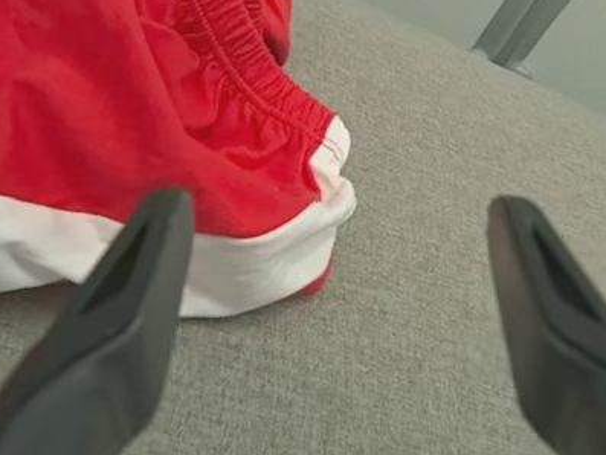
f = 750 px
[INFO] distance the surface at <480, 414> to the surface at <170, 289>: 7 in
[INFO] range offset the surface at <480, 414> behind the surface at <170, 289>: 6 in
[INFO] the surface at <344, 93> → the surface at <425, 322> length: 5 in
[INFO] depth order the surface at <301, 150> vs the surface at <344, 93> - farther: The surface at <344, 93>
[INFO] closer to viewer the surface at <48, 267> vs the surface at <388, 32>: The surface at <48, 267>
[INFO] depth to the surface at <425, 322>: 10 in
